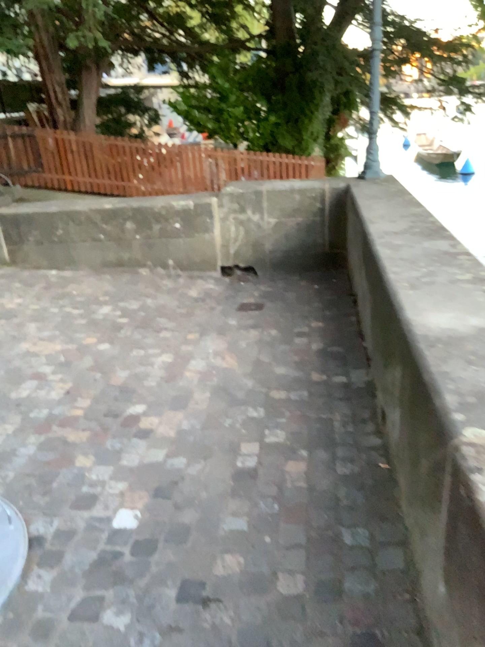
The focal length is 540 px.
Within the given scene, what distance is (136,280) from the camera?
4988 millimetres

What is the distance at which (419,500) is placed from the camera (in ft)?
5.42

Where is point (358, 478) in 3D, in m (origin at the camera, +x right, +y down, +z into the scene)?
(0.47, 0.65, 2.19)

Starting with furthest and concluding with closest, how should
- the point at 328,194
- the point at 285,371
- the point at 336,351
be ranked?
the point at 328,194 > the point at 336,351 > the point at 285,371

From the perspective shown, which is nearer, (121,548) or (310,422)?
(121,548)

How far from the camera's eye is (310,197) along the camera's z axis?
194 inches

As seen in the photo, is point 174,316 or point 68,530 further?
point 174,316

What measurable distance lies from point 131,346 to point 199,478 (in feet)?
4.99

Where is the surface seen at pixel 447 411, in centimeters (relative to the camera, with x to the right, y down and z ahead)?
(50, 23, 132)

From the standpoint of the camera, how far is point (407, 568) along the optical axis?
1716 millimetres

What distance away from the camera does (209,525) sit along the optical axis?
198 centimetres

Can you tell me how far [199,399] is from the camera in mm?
2900

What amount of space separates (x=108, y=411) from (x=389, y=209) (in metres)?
2.15

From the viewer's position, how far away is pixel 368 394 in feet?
9.35

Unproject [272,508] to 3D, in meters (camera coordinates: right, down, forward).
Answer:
(0.12, 0.72, 2.05)

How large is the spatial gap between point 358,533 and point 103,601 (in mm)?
870

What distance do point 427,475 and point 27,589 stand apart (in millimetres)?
1319

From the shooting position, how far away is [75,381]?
3160 mm

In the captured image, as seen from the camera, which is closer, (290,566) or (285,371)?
(290,566)

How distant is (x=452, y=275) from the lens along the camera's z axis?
2289mm

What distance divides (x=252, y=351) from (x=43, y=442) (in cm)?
138

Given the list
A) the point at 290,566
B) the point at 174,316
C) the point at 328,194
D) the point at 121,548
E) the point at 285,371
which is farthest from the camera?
the point at 328,194

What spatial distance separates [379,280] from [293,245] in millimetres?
2654
